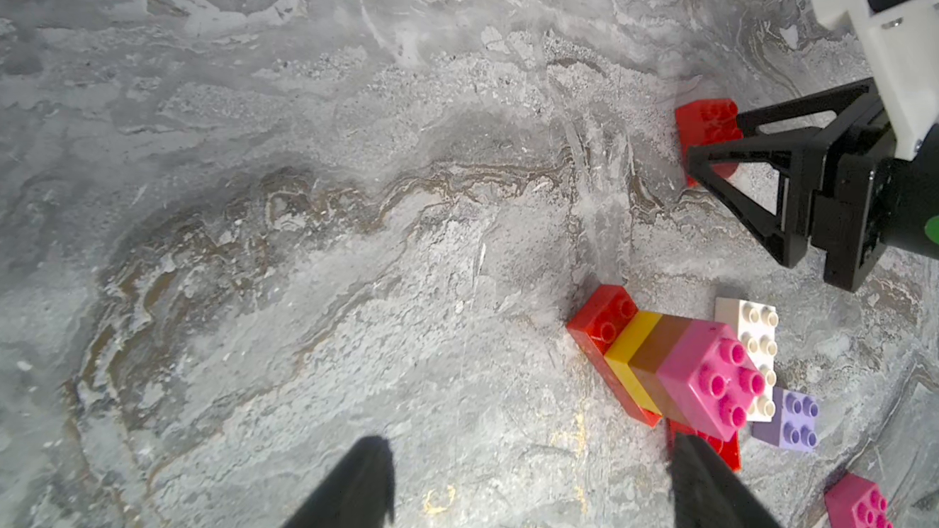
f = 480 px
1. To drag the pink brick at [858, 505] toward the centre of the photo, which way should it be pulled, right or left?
Left.
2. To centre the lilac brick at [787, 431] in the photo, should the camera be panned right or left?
Right.
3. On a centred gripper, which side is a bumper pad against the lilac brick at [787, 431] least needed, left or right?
Left.
